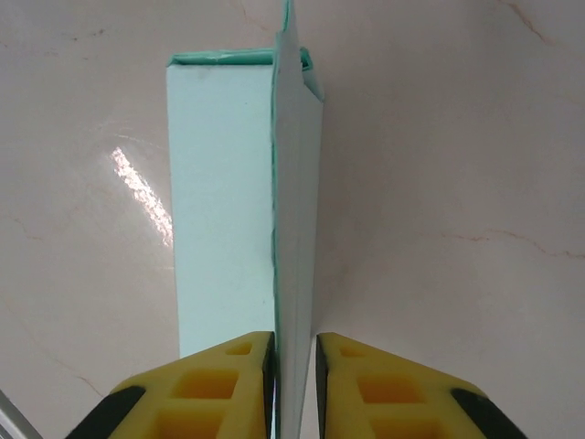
pixel [36, 132] distance from viewpoint:
0.22 metres
pixel [396, 377] distance from viewpoint:
0.07 metres
pixel [196, 358] distance from viewpoint:
0.07 metres
pixel [176, 206] distance from viewpoint:
0.11 metres
